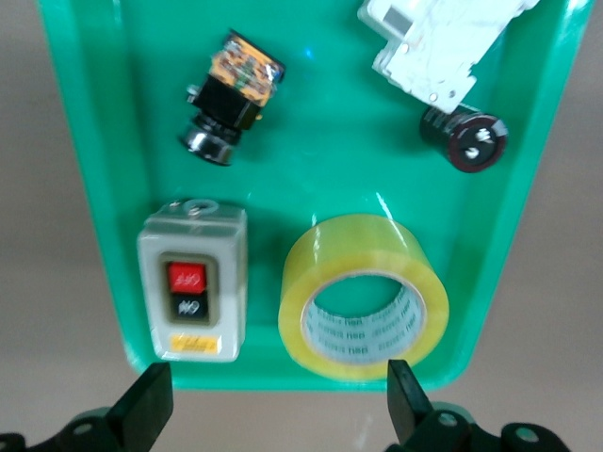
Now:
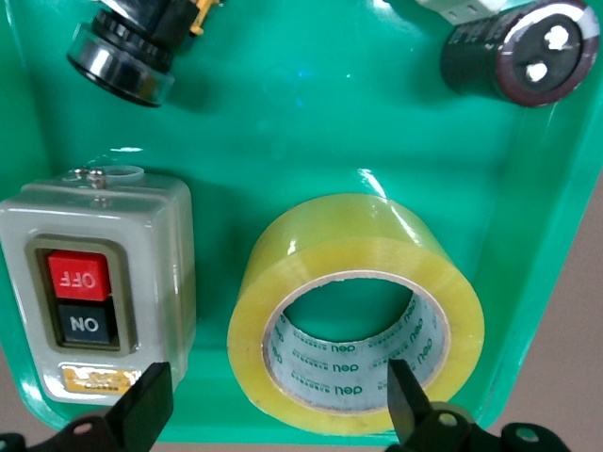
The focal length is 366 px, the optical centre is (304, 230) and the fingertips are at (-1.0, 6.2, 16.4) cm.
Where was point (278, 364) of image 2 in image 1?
[310, 333]
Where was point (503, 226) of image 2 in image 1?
[465, 236]
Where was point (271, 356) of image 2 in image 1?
[306, 328]
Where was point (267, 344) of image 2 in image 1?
[303, 321]
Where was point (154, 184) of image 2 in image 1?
[227, 213]
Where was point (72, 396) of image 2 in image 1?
[172, 355]
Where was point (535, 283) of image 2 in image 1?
[485, 275]
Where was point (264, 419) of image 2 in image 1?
[299, 371]
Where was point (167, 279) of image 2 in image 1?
[239, 278]
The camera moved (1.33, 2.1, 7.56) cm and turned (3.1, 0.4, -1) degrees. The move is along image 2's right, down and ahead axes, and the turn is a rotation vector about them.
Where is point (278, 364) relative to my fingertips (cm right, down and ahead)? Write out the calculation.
Match in image 1: (310, 333)
Lens distortion: small
Corrected for the turn = (310, 333) rotated by (-3.1, -0.4, 1) degrees = (306, 355)
Disparity in x = 306 - 278 = 28 px
Pixels from centre = 306 - 304 = 2 px
Depth = (focal length * move right - pixels from centre * move ahead) / disparity = (366 * 1.33 - 2 * 7.56) / 28 = (486.78 - 15.12) / 28 = 471.66 / 28 = 16.8 cm
Right of the camera = (x - centre x) * depth / focal length = (278 - 304) * 16.8 / 366 = -1.2 cm
Down from the camera = (y - centre y) * depth / focal length = (364 - 230) * 16.8 / 366 = 6.2 cm
Offset = (right, down, depth) - fingertips = (-1.2, 6.2, 16.8) - (-1.0, 6.2, 16.4) = (-0.2, 0.0, 0.4) cm
Would the fingertips close on that exact spot? yes
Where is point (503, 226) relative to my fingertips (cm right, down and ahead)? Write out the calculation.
Match in image 1: (465, 236)
Lens distortion: small
Corrected for the turn = (465, 236) rotated by (-3.1, -0.4, 1) degrees = (462, 259)
Disparity in x = 462 - 503 = -41 px
Pixels from centre = 462 - 304 = 158 px
Depth = (focal length * move right - pixels from centre * move ahead) / disparity = (366 * 1.33 - 158 * 7.56) / (-41) = (486.78 - 1194.48) / (-41) = -707.7 / (-41) = 17.3 cm
Right of the camera = (x - centre x) * depth / focal length = (503 - 304) * 17.3 / 366 = 9.4 cm
Down from the camera = (y - centre y) * depth / focal length = (226 - 230) * 17.3 / 366 = -0.2 cm
Offset = (right, down, depth) - fingertips = (9.4, -0.2, 17.3) - (-1.0, 6.2, 16.4) = (10.4, -6.4, 0.9) cm
Would the fingertips close on that exact spot? no
